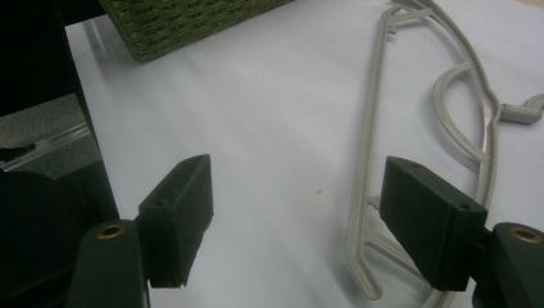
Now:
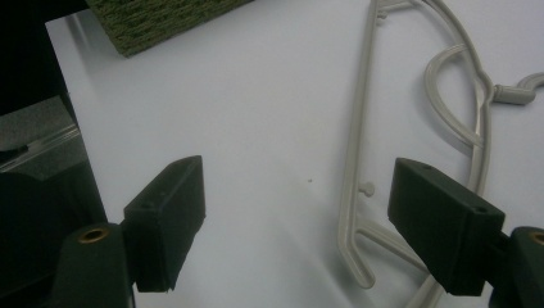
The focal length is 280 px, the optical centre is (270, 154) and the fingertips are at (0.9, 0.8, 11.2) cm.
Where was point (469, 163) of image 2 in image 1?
[476, 180]
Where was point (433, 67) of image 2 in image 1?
[441, 83]
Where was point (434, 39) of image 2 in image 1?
[443, 56]
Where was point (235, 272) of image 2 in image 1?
[243, 279]
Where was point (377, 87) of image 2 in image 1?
[386, 102]
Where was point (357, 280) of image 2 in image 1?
[365, 291]
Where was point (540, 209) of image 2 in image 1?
out of view
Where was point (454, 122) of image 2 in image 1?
[461, 139]
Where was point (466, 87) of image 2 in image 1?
[473, 105]
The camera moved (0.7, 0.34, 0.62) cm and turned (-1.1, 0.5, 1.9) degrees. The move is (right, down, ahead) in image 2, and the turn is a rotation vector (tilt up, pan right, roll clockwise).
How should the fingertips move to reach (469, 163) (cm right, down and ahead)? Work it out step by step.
In image 1: (476, 180)
Lens distortion: small
Corrected for the turn = (476, 180) rotated by (1.1, -0.5, -1.9) degrees = (473, 168)
Shift in y = 168 − 163 = 5 px, too small to triangulate
Estimated depth ≈ 19.6 cm
Right of the camera ≈ 14.1 cm
Down from the camera ≈ 0.6 cm
From the fingertips = (right, down, depth) − fingertips = (14.1, 0.6, 19.6) − (0.9, 0.8, 11.2) = (13.2, -0.2, 8.4) cm
Between the fingers? no
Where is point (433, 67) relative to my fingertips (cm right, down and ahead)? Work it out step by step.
In image 1: (441, 83)
Lens distortion: small
Corrected for the turn = (441, 83) rotated by (1.1, -0.5, -1.9) degrees = (436, 72)
Shift in y = 72 − 67 = 5 px, too small to triangulate
Estimated depth ≈ 24.4 cm
Right of the camera ≈ 14.3 cm
Down from the camera ≈ -7.7 cm
From the fingertips = (right, down, depth) − fingertips = (14.3, -7.7, 24.4) − (0.9, 0.8, 11.2) = (13.4, -8.5, 13.2) cm
Between the fingers? no
